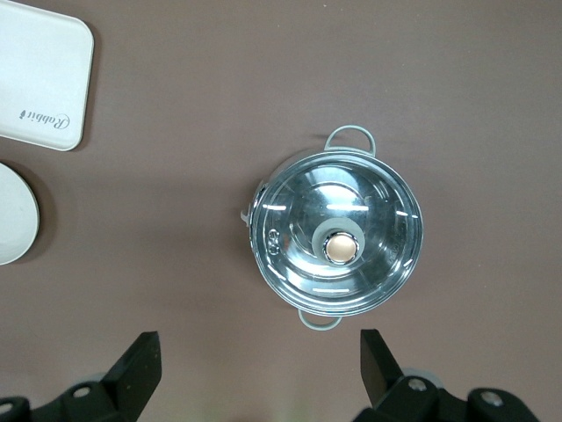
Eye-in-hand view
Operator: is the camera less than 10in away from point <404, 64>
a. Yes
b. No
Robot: b
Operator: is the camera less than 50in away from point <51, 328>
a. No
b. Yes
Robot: b
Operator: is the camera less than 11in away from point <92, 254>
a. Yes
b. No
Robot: b
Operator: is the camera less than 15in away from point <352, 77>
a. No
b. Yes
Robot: a
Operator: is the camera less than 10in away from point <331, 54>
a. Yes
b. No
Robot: b
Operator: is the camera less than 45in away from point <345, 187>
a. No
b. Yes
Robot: b
